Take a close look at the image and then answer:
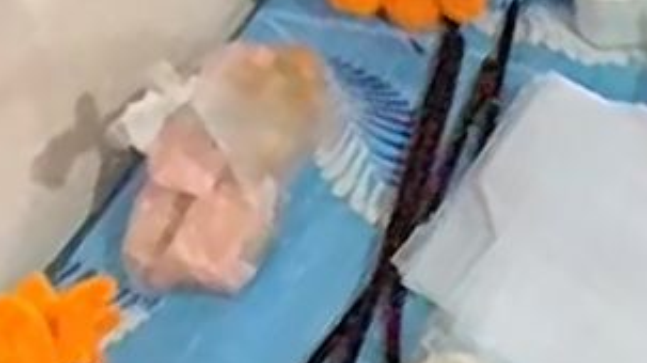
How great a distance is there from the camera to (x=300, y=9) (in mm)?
834

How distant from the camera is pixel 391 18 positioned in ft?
2.67

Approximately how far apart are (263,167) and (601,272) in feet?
0.55

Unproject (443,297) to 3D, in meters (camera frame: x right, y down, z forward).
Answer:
(0.056, 0.055, 0.695)

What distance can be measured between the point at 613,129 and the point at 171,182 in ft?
0.69

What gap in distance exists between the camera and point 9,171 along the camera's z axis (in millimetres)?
735

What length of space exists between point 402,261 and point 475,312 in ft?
0.14

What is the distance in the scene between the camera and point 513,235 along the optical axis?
699 millimetres

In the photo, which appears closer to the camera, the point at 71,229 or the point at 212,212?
the point at 212,212

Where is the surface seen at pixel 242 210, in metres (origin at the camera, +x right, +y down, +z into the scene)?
(-0.038, 0.013, 0.707)

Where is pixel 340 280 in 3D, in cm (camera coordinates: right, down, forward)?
(0.9, 4.8, 72.2)

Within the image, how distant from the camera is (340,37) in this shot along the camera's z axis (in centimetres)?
81.6

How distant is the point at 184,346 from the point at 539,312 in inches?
6.60

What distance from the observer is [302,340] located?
0.72 meters

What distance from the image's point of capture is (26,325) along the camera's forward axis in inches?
24.36

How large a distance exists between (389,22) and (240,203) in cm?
16.3

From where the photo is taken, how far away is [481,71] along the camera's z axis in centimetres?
77.6

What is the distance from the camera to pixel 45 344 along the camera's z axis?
0.62m

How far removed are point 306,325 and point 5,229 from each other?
15.6cm
